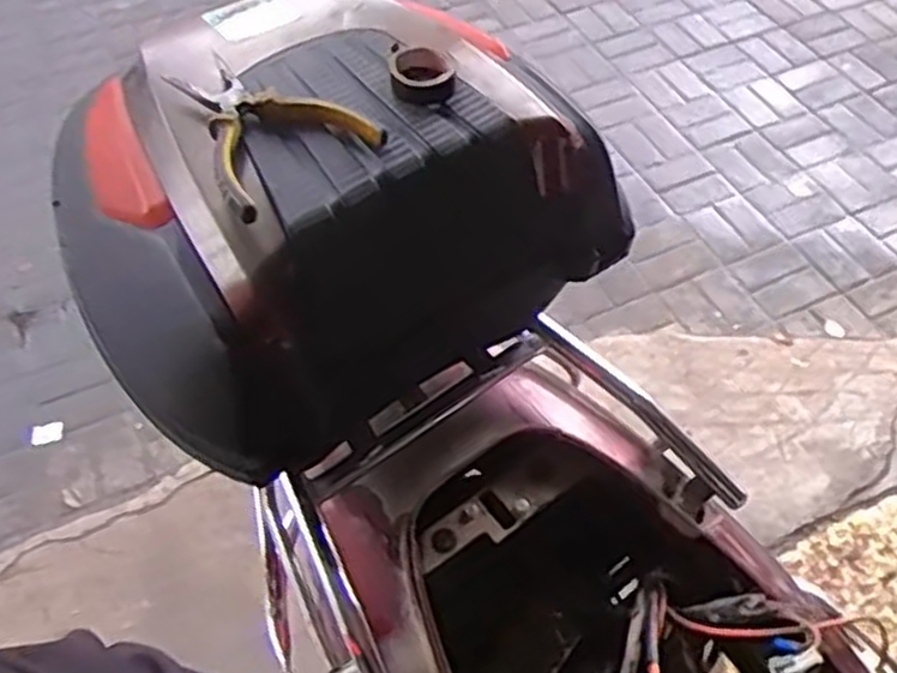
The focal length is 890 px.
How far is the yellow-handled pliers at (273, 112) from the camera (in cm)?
57.2
